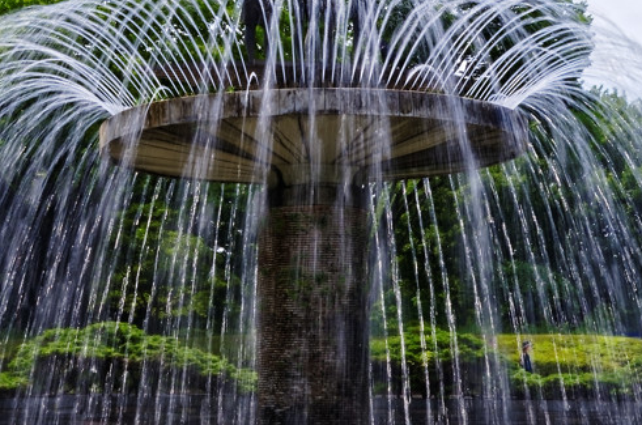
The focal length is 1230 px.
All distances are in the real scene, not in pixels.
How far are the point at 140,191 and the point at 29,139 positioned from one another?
270cm

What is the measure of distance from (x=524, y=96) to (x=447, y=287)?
18370 millimetres

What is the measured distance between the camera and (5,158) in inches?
1083

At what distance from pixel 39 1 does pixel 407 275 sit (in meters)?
10.7

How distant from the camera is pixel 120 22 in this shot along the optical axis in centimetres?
1197

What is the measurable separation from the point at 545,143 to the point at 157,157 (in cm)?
1922

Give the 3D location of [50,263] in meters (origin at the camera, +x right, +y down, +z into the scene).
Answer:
(-6.38, 1.19, 28.65)

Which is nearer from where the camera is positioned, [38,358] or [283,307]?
[283,307]

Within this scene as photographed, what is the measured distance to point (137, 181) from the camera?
27032 mm

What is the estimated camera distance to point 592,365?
2005cm

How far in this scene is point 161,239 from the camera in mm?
25781

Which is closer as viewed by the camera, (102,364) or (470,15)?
(470,15)

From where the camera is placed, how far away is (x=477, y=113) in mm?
10412

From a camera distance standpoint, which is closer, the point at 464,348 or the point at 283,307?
the point at 283,307

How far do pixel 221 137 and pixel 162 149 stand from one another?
903 mm

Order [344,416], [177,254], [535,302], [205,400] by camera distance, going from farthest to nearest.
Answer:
[535,302] > [177,254] > [205,400] > [344,416]

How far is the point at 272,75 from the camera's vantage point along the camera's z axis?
10358 mm

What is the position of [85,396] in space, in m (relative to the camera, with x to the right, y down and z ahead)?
(-3.55, 2.78, 18.24)

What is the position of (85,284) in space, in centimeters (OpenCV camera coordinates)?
(-539, 164, 2788)

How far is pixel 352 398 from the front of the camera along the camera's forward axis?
10.7m

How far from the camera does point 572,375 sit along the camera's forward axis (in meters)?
19.7

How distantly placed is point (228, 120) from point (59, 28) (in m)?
3.58

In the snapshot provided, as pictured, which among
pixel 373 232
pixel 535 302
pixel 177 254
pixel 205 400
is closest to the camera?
pixel 373 232
